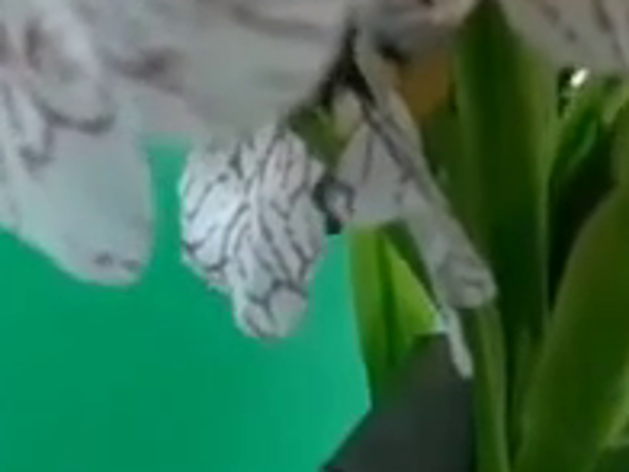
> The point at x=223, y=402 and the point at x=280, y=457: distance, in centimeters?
3.1 centimeters
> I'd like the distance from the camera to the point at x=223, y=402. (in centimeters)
39.5 centimeters
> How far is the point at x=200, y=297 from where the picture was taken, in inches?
17.0 inches
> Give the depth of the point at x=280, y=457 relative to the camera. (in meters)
0.384 meters
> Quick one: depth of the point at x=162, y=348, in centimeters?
40.7 centimeters
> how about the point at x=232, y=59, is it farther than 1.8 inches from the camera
yes
